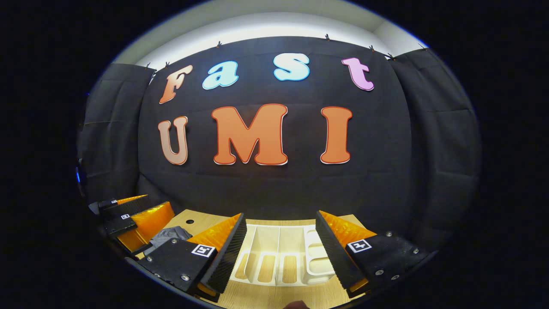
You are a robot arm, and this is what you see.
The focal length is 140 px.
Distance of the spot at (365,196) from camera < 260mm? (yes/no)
No.
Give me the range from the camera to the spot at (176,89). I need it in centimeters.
Roughly 58.3cm from the viewpoint.
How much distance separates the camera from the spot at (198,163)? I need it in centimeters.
Approximately 64.6cm.
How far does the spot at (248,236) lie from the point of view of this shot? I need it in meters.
Around 0.415m.
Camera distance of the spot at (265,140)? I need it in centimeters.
Maybe 59.4cm.
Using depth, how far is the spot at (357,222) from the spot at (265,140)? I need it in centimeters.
Around 69.3cm, point to point.
